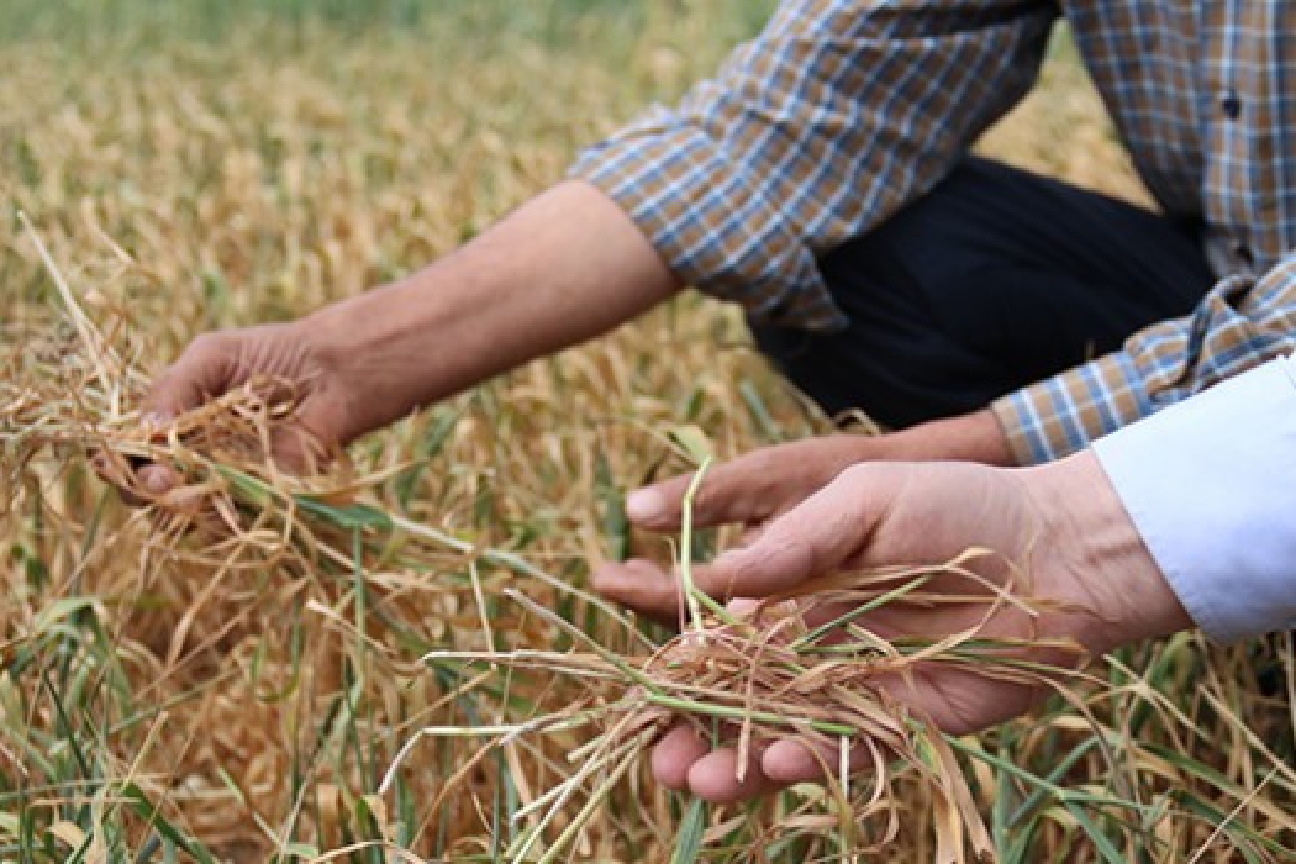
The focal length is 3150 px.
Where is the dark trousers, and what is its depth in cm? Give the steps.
Pixel: (988, 297)
Edges: (771, 356), (1196, 233)
Span in the image = √((1196 − 771)² + (356 − 233)²) = 442 px
Real span ≈ 23.0 cm
Distance = focal length × real span / span in the image = 3150 × 23.0 / 442 = 163.9 cm
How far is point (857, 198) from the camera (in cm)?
161.3
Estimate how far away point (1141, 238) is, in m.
1.673
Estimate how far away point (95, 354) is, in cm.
149.0
